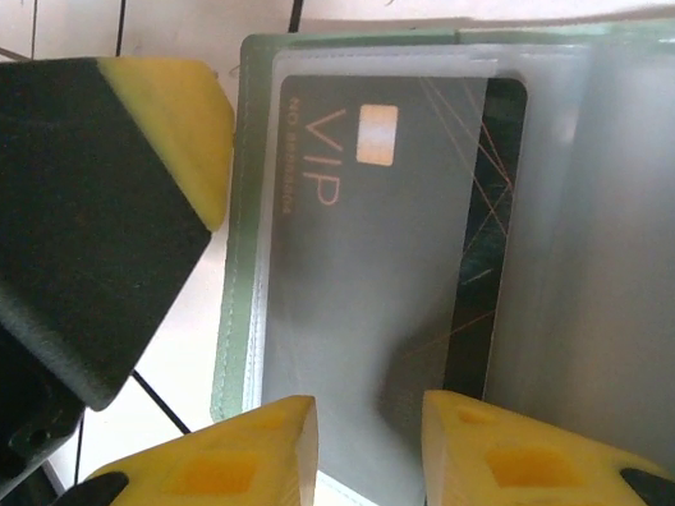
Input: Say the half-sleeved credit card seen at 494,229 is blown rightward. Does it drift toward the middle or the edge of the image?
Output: The edge
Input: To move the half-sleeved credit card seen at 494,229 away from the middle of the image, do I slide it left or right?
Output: Right
